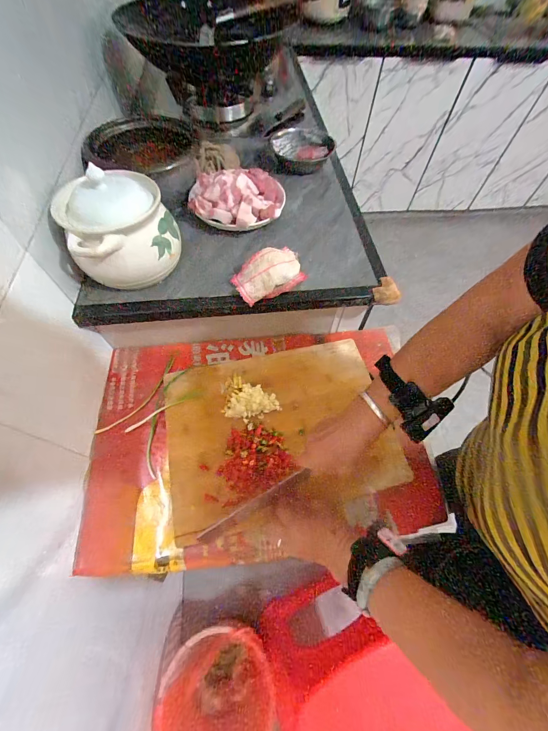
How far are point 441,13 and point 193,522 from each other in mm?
2345

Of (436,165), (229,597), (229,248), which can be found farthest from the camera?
(436,165)

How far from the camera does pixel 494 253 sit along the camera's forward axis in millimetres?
1858

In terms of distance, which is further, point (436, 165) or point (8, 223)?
point (436, 165)

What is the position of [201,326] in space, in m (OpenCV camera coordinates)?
(-0.149, -0.079, 0.596)

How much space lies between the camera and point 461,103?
1.480 m

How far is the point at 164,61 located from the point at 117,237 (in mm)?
628

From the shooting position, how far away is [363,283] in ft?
1.773

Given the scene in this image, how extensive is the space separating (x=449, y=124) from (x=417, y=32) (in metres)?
0.428

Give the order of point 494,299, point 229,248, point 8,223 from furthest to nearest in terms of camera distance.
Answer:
point 229,248 → point 8,223 → point 494,299

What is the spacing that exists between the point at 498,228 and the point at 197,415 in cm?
240.7

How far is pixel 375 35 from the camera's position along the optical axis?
55.97 inches

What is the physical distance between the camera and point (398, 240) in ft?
6.482

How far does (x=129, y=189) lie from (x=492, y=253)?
2241 mm

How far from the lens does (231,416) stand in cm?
51.6

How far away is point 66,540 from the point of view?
0.436 metres

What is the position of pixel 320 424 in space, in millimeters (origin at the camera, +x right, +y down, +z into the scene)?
(87, 110, 522)

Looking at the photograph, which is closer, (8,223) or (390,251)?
(8,223)

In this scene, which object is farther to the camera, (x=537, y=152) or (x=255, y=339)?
(x=537, y=152)

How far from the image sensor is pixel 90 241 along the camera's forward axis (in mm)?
429

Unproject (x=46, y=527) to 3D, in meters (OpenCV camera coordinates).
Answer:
(-0.335, 0.241, 0.422)

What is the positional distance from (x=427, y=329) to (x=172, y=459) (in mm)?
446

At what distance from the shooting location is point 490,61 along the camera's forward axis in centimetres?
142.3
